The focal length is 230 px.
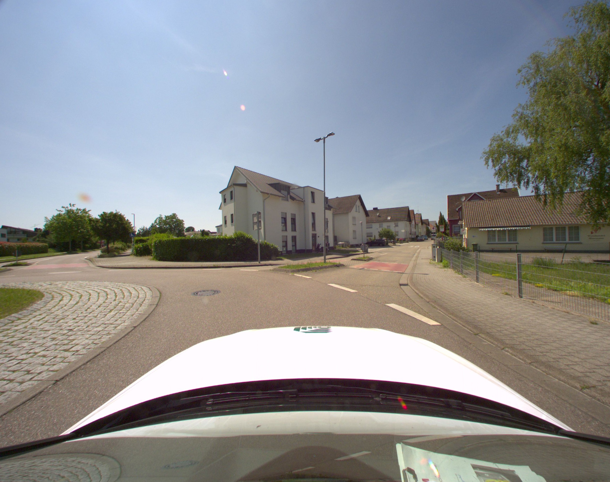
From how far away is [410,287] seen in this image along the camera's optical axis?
7.83 metres

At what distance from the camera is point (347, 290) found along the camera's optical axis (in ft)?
23.3

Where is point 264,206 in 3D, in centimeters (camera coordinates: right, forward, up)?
(-482, 2477, 352)

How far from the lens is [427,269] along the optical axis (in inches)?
508

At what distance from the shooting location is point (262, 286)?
773 cm

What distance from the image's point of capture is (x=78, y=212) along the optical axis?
1899 inches

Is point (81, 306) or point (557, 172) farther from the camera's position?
point (557, 172)

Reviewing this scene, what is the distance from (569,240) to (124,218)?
55.0 meters

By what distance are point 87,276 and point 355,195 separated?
44340mm

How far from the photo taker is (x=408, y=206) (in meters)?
73.7

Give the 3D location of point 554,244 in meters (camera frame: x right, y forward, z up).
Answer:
(25.37, 23.66, -0.46)

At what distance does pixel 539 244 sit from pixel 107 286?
35488mm

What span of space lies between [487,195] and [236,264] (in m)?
52.3

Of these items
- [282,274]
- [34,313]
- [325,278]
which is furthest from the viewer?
[282,274]

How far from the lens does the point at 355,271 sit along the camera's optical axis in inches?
477

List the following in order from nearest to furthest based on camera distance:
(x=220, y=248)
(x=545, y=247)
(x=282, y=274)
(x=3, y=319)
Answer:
(x=3, y=319) → (x=282, y=274) → (x=220, y=248) → (x=545, y=247)

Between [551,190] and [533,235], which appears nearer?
[551,190]

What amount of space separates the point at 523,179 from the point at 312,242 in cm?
2097

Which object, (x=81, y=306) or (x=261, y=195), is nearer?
(x=81, y=306)

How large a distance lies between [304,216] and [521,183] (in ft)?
68.2

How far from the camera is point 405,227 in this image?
7062 centimetres

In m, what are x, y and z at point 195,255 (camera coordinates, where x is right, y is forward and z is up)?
(-9.52, 19.09, -1.29)

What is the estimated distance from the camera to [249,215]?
27507mm
